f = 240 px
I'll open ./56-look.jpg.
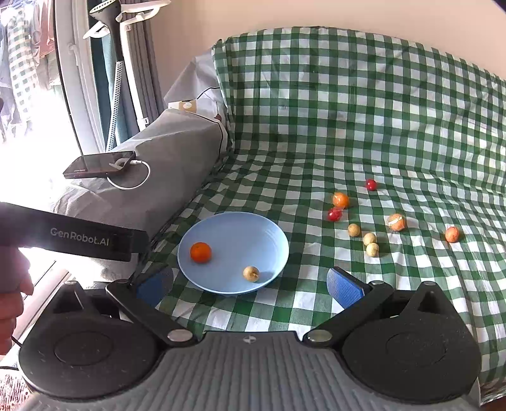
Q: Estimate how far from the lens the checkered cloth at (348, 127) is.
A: 63.5 centimeters
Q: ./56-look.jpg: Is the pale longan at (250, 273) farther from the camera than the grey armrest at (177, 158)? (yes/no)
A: No
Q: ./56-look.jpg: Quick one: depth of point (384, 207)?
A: 49.5 centimeters
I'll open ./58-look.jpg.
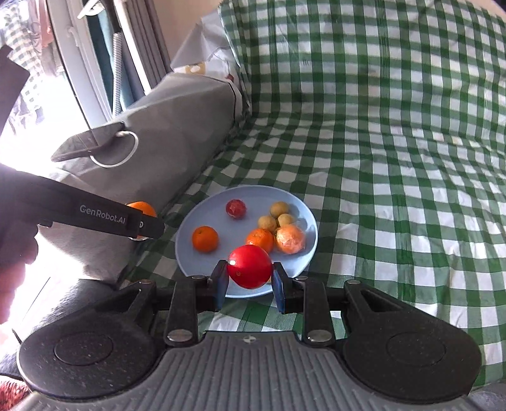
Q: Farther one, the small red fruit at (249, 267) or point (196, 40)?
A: Point (196, 40)
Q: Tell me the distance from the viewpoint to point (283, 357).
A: 5.0 centimeters
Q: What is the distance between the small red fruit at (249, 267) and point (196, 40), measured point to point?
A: 74.9 centimeters
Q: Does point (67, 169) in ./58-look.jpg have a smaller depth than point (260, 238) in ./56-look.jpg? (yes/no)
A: Yes
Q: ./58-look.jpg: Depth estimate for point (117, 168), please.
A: 29.6 centimeters
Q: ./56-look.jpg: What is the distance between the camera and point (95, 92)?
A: 80.6 centimeters
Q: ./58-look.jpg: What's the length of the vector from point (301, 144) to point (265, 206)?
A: 20.8 centimeters
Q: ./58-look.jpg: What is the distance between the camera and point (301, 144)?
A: 49.2 centimeters
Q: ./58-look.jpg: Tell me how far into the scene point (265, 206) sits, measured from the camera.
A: 36.3 centimeters
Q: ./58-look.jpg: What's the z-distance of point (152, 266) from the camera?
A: 31.4 centimeters
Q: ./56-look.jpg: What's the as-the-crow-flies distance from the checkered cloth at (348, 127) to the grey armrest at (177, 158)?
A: 49.6 centimeters
